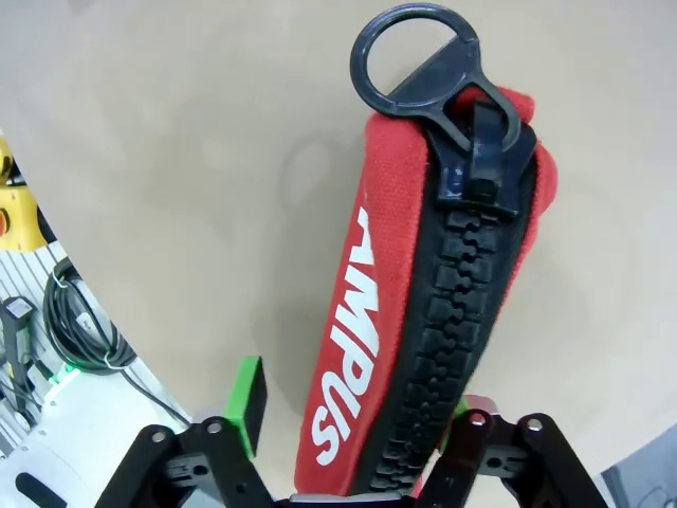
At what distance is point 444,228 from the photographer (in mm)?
99

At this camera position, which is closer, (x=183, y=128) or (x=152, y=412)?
(x=183, y=128)

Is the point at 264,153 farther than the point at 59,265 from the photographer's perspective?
No

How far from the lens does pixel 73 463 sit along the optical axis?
0.966 ft

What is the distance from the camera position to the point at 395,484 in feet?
0.393

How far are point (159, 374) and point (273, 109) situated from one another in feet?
0.638

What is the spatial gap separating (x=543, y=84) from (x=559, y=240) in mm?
82

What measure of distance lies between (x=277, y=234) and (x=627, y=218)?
0.640 ft

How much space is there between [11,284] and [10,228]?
16.4 cm

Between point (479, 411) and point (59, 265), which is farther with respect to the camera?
point (59, 265)

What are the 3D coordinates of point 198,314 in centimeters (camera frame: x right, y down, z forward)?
(-8.6, 3.3, 22.4)

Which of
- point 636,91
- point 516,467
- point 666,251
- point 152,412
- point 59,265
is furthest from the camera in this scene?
point 152,412

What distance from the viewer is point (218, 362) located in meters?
0.234

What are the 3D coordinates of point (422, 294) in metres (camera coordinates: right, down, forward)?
(0.023, 0.009, 0.103)

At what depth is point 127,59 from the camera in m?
0.176

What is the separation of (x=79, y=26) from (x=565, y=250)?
31.9 centimetres

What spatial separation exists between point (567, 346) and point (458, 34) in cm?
18.7

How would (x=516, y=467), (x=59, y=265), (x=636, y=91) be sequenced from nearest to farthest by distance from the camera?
(x=516, y=467)
(x=636, y=91)
(x=59, y=265)

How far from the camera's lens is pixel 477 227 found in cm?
9.6

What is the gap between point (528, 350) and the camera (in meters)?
0.204

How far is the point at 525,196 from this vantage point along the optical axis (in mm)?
96

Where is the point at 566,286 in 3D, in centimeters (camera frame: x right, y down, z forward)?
(12.7, 1.4, 18.8)

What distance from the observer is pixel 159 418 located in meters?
0.425
